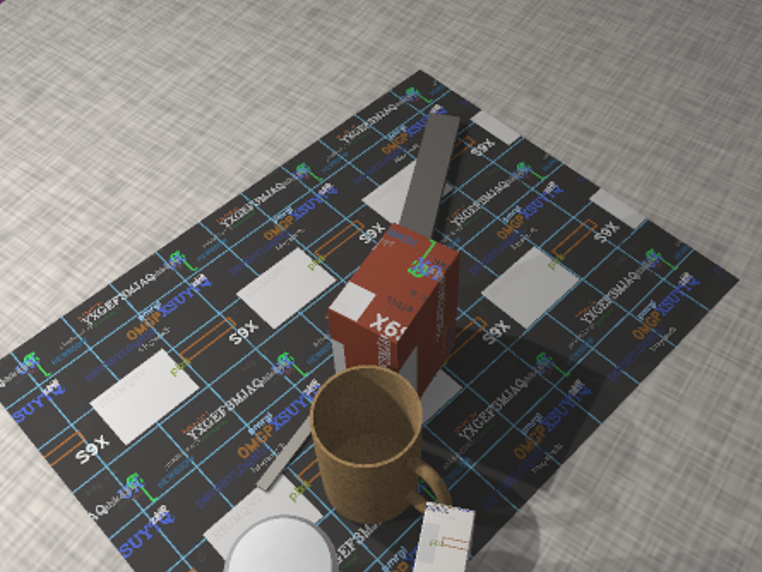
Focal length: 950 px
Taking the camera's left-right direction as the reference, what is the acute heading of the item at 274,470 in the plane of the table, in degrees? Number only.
57
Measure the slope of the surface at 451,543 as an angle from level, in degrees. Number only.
0
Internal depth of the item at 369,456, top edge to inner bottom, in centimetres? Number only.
10.1
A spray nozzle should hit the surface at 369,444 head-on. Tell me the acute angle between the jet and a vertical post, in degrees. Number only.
0
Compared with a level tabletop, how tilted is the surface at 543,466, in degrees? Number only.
0
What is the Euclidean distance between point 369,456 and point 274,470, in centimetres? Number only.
7.6
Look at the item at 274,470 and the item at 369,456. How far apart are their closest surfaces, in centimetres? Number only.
2.5
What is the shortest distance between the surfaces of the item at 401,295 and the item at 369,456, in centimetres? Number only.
0.6
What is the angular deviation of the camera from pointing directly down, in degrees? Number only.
35
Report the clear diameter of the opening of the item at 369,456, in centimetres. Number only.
7.6
